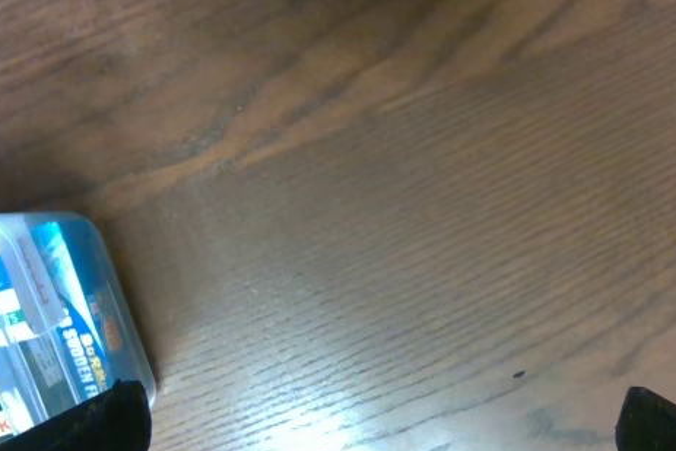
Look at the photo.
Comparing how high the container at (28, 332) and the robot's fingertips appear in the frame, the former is higher.
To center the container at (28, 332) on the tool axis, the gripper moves 15 cm to the left and 4 cm down.
